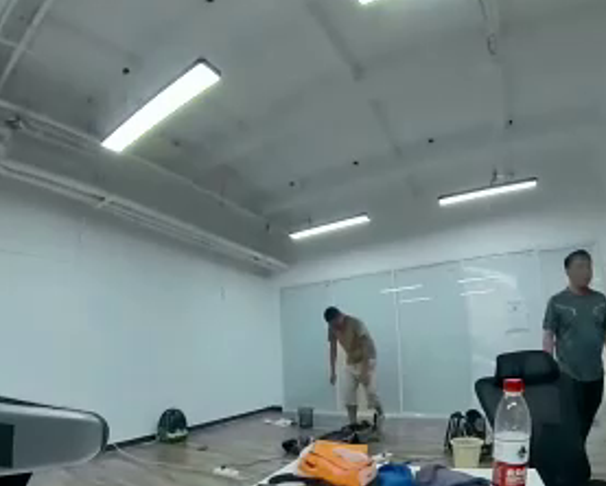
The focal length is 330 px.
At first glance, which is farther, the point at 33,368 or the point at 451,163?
the point at 451,163

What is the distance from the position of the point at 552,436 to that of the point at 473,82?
3598 mm

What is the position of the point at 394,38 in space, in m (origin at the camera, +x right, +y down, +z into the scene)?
(0.889, -1.965, 3.065)

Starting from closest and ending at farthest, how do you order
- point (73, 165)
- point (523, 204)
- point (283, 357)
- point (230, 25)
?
point (230, 25) → point (73, 165) → point (523, 204) → point (283, 357)

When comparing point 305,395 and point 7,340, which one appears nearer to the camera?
point 7,340

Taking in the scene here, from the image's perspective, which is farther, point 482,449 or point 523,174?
point 523,174

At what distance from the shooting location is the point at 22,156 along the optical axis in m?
2.656

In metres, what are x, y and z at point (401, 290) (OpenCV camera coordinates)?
(1.606, 0.721, 5.317)

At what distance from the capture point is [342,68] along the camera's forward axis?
11.182ft

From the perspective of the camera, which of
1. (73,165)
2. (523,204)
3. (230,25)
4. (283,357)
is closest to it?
(230,25)

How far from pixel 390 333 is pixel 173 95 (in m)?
4.438

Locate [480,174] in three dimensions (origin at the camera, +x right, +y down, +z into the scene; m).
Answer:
(2.809, -1.173, 5.188)

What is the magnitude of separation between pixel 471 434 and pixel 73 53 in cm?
513.9

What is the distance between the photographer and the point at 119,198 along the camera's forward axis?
3384mm

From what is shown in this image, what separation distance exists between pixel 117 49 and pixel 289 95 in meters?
1.817

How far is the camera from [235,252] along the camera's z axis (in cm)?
549.5

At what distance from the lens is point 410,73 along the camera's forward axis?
3.486 m

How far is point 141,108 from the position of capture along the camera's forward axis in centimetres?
234.3

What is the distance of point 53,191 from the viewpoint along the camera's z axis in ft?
10.764

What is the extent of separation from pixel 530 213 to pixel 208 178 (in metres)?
4.893

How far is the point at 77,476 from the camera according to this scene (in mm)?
2169

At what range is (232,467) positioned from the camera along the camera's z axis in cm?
273.2

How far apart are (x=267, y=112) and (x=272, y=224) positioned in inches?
99.73
